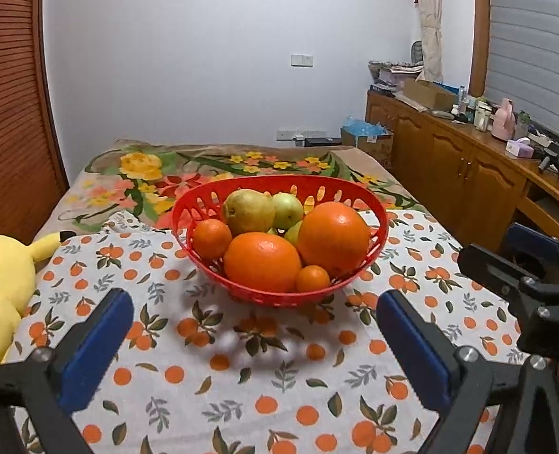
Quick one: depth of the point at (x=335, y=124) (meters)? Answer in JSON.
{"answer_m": 2.30}
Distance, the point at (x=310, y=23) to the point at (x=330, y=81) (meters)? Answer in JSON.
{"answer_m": 0.50}
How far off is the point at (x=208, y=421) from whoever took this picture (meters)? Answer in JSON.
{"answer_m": 0.22}
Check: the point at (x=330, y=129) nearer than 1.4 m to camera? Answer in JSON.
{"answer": false}
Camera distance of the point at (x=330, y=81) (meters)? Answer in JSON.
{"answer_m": 2.06}
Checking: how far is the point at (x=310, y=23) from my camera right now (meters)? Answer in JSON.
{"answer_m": 1.75}
